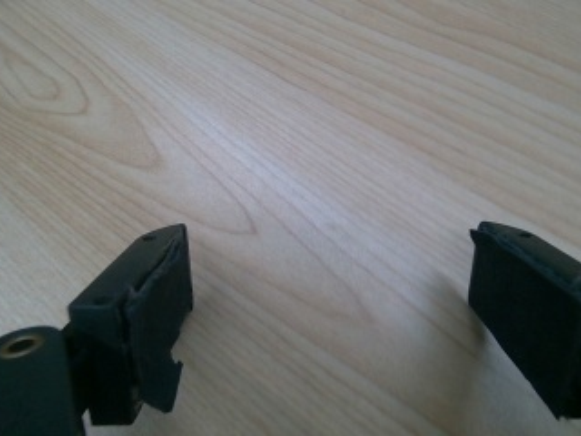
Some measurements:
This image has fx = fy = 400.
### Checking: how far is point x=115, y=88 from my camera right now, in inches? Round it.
6

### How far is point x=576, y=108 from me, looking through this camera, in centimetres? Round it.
15

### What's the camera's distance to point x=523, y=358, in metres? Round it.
0.08

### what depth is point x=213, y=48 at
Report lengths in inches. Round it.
6

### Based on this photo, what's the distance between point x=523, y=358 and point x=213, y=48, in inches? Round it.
6

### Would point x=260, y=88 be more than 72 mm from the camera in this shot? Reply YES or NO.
YES

